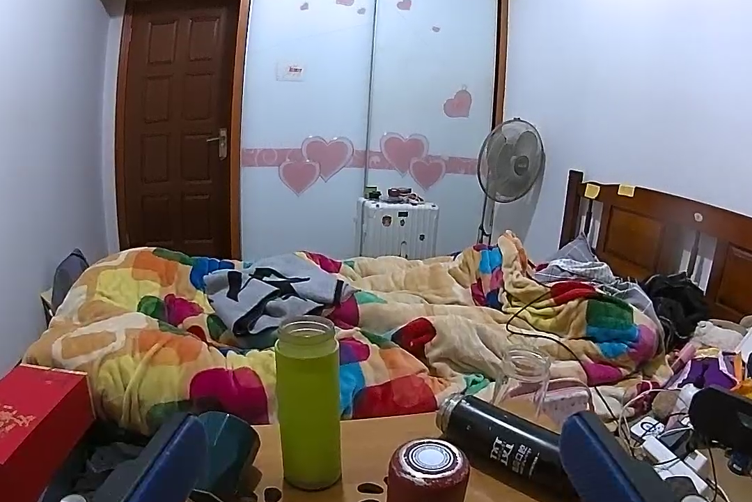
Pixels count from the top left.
Does a push to the left in the image carry the green bottle near [307, 402] away from or toward the black flask near [506, 457]?
away from
Sliding the camera sideways to centre the dark green cup near [223, 457], which way should it move, left or right?
left
Suppose the green bottle near [307, 402] is moved to where the black flask near [506, 457] now sits. Which way does it go in the image, right or left?
right
